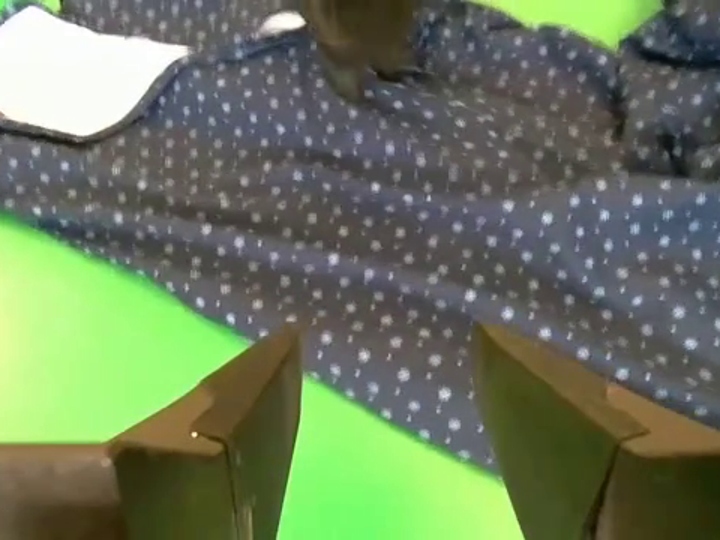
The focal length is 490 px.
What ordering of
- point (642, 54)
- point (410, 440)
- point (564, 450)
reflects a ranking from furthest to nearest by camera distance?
point (642, 54)
point (410, 440)
point (564, 450)

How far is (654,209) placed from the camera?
25.4cm

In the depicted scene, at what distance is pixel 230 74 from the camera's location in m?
0.305

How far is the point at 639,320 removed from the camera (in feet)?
0.801

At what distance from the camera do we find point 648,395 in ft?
0.768

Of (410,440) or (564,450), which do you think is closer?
(564,450)

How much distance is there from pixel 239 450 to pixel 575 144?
285 mm

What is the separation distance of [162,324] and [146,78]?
164 millimetres

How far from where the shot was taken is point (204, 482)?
49mm

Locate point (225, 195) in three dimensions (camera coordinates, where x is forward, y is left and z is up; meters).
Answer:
(0.273, 0.076, 0.042)

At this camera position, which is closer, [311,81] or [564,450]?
[564,450]

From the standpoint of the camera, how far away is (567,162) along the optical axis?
0.929 ft

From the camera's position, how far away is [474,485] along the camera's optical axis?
22.0 cm

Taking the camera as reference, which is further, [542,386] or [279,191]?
[279,191]

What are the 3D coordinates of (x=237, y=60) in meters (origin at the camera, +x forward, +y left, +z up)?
(0.309, 0.079, 0.135)

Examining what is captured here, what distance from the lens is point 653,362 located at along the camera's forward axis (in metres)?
0.241

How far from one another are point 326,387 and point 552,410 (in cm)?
17.5

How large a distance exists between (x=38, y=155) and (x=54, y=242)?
5.6 cm

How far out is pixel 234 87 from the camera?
11.89 inches

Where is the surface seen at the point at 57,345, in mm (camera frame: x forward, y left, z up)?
(249, 160, -40)

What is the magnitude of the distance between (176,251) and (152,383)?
0.071 meters

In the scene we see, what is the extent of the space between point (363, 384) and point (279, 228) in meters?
0.096

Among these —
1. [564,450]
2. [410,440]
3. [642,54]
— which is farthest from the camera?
[642,54]
